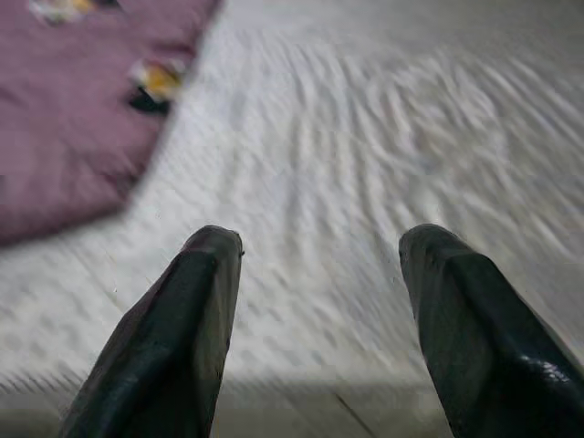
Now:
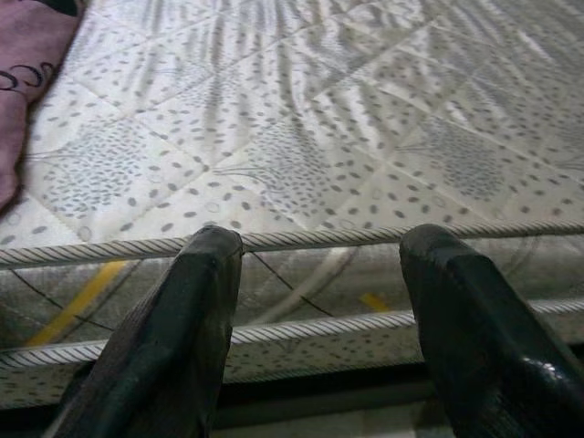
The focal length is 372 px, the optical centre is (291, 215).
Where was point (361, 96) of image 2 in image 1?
[441, 207]
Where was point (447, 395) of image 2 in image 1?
on the gripper
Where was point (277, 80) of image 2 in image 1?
[354, 185]
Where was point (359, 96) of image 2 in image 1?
[439, 206]
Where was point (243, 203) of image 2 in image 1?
[324, 332]
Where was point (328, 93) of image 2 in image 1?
[405, 202]
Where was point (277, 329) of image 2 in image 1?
out of view
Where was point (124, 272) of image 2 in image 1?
hidden
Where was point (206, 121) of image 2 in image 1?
[284, 230]
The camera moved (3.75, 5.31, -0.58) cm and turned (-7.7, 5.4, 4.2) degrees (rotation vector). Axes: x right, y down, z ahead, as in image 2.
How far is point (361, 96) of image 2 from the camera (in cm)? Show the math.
In image 1: (441, 207)
Lens distortion: small
With the camera's turn undone = (441, 207) rotated by (7.7, -5.4, -4.2) degrees = (401, 148)
Shift in y = 148 - 96 = 52 px
Pixels from centre = 148 - 215 = -67 px
Depth = (focal length * move down - pixels from centre * move ahead) / shift = (372 * 5.31 - (-67) * (-0.58)) / 52 = (1975.32 - 38.86) / 52 = 1936.46 / 52 = 37.2 cm
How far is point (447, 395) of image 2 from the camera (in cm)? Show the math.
In image 1: it moves with the camera, so can't triangulate
Depth by eye ~ 7.6 cm
